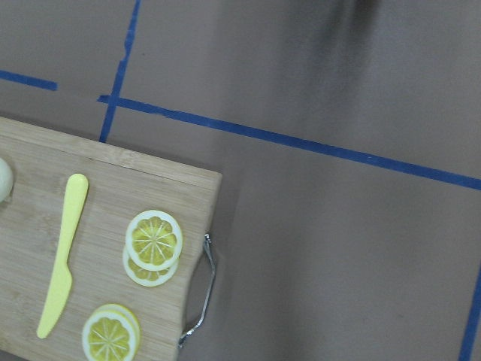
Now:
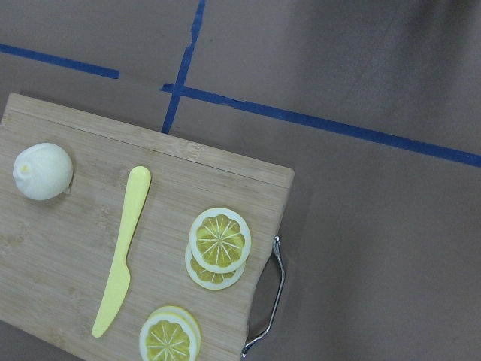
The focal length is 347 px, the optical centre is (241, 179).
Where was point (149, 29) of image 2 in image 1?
[84, 43]
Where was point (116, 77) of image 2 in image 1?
[54, 88]
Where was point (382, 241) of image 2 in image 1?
[300, 235]
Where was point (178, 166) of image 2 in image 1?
[114, 173]
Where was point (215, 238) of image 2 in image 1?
[149, 238]
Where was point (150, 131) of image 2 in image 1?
[87, 141]
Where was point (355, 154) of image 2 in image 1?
[275, 158]
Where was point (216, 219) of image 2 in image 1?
[150, 221]
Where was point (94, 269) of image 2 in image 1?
[37, 273]
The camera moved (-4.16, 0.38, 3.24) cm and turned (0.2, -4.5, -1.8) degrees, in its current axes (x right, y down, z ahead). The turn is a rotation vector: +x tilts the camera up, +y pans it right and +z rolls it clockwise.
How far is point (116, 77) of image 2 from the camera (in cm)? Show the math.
Match in image 1: (54, 88)
Lens distortion: small
With the camera's turn undone = (54, 88) rotated by (-0.2, 4.5, 1.8) degrees = (91, 87)
Parallax in x = 91 - 116 = -25 px
Pixels from centre = 91 - 241 = -150 px
Depth = (focal length · move right - pixels from centre · move ahead) / parallax = (347 · (-4.16) - (-150) · 3.24) / (-25) = (-1443.52 - (-486)) / (-25) = -957.52 / (-25) = 38.3 cm
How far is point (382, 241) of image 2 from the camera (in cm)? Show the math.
Match in image 1: (300, 235)
Lens distortion: small
With the camera's turn undone = (300, 235) rotated by (-0.2, 4.5, 1.8) degrees = (327, 239)
Parallax in x = 327 - 382 = -55 px
Pixels from centre = 327 - 241 = 86 px
Depth = (focal length · move right - pixels from centre · move ahead) / parallax = (347 · (-4.16) - 86 · 3.24) / (-55) = (-1443.52 - 278.64) / (-55) = -1722.16 / (-55) = 31.3 cm
